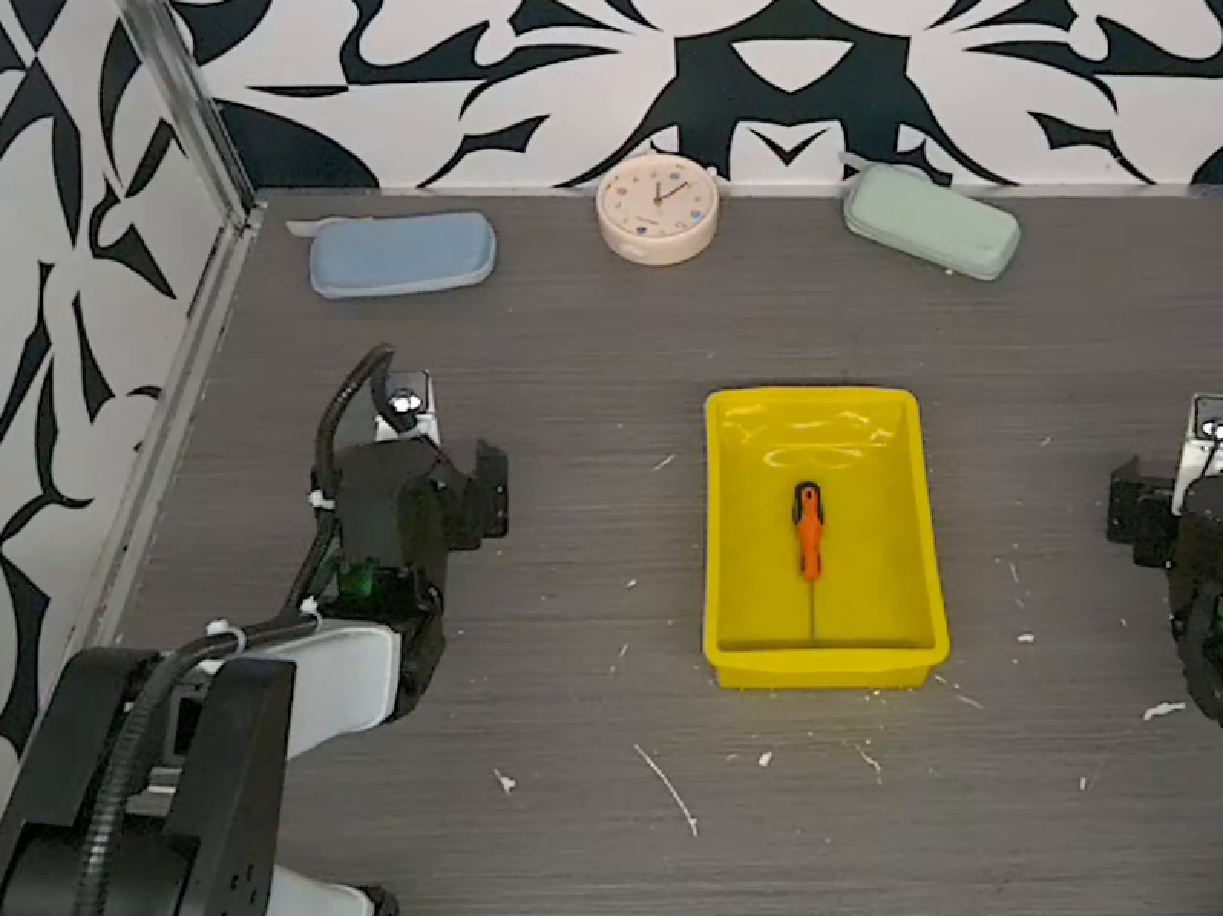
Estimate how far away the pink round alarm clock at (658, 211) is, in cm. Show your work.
Opposite edges: (596, 211), (719, 211)
Physical span: about 12.6 cm
Span in the image = 719 - 596 = 123 px
Focal length: about 1160 px
Depth = focal length * physical span / span in the image = 1160 * 12.6 / 123 = 118.8 cm
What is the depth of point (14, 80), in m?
0.916
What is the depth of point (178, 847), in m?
0.449
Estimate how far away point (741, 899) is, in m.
0.802
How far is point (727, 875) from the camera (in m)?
0.816
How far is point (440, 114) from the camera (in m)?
1.200
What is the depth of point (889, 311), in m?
1.159
